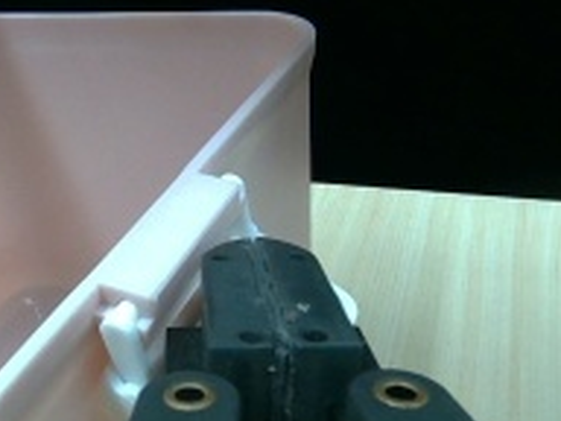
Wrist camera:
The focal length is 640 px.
**Estimate depth: the spot at pixel x=24, y=147. Measure in centimeters. Format: JSON**
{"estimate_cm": 24.8}

**Depth order question: does the spot at pixel x=18, y=416 come after the spot at pixel x=381, y=232 going away from the camera? Format: JSON**
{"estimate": false}

**Determine whether the spot at pixel x=305, y=57 or the spot at pixel x=124, y=97 is closer to the camera. Format: JSON**
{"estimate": "spot at pixel x=305, y=57"}

**Which is farther out, the spot at pixel x=363, y=144 or the spot at pixel x=112, y=396? Format: JSON**
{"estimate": "spot at pixel x=363, y=144"}

**how far between the spot at pixel x=18, y=416 and the spot at pixel x=305, y=57
Measure in centimeters. Format: JSON**
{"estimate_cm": 11.5}

